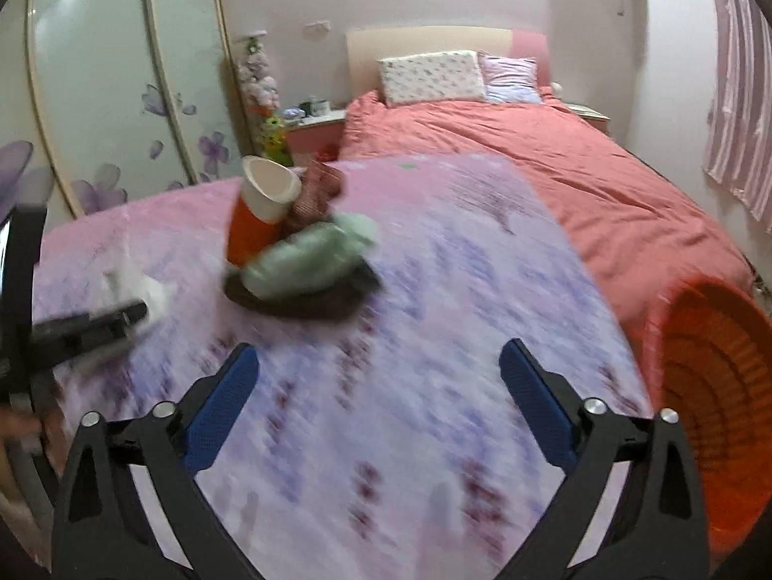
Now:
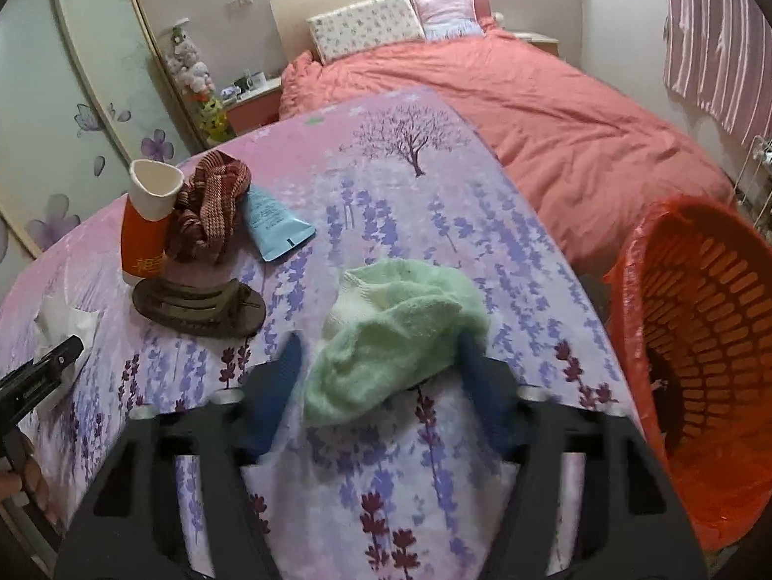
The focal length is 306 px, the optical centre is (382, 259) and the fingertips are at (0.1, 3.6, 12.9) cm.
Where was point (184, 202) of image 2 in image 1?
[297, 211]
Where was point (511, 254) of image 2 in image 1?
[577, 303]
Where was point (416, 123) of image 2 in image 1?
[501, 188]
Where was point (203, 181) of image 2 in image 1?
[311, 196]
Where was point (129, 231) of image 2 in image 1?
[240, 224]
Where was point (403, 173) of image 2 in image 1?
[493, 229]
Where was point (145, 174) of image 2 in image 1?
[261, 175]
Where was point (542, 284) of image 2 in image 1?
[598, 326]
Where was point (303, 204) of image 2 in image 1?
[410, 237]
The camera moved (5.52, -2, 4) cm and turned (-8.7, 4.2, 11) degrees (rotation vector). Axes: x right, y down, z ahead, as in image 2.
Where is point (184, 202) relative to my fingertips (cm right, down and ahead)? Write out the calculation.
Match in image 1: (297, 211)
Lens distortion: too large to triangulate
Depth by eye ≈ 18.5 cm
Right of the camera ≈ -14.4 cm
Down from the camera ≈ -4.1 cm
Offset = (right, down, depth) - fingertips = (-14.4, -4.1, 18.5) - (0.1, 3.6, 12.9) = (-14.5, -7.7, 5.6) cm
Between the fingers? no
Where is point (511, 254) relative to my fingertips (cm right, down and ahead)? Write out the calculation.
Match in image 1: (577, 303)
Lens distortion: too large to triangulate
Depth by eye ≈ 15.1 cm
Right of the camera ≈ 6.8 cm
Down from the camera ≈ -0.3 cm
Offset = (right, down, depth) - fingertips = (6.8, -0.3, 15.1) - (0.1, 3.6, 12.9) = (6.7, -3.9, 2.2) cm
Between the fingers? no
